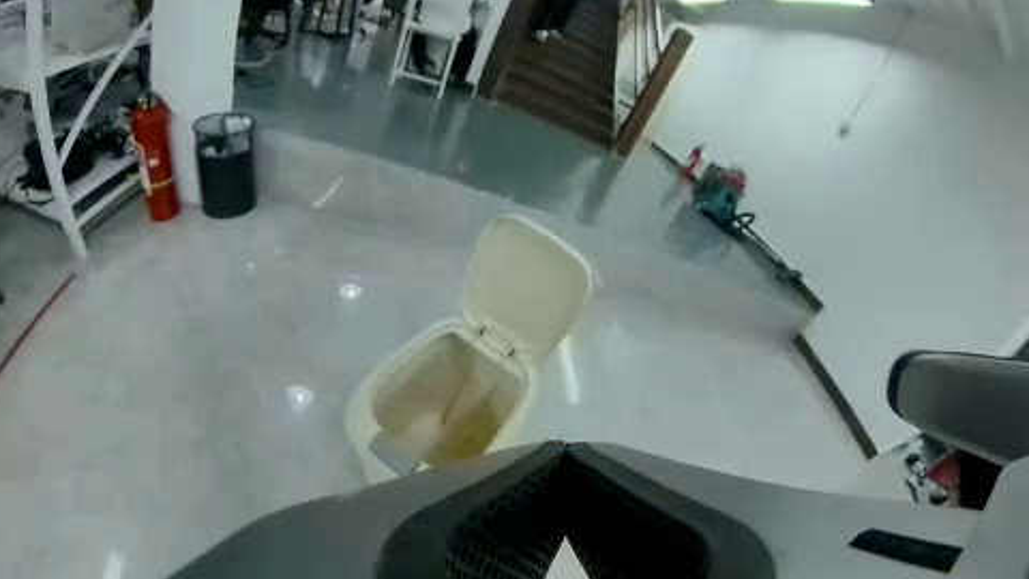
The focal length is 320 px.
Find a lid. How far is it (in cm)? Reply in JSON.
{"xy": [528, 286], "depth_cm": 47.4}
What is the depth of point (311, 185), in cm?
106.4
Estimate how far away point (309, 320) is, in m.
0.81
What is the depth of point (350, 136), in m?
1.10
